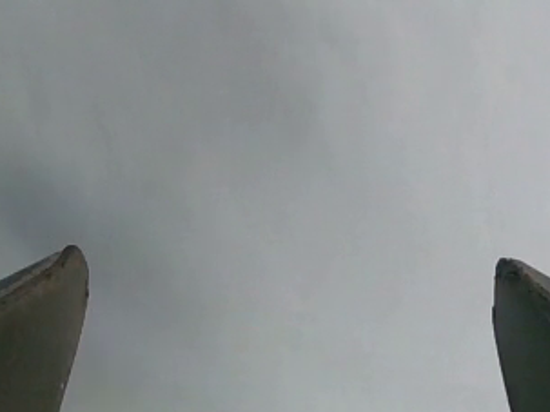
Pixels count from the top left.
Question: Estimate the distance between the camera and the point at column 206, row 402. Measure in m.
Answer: 0.327 metres

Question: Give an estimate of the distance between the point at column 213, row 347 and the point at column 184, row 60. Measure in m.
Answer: 0.127 metres

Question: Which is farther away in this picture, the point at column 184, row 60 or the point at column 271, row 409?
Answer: The point at column 271, row 409

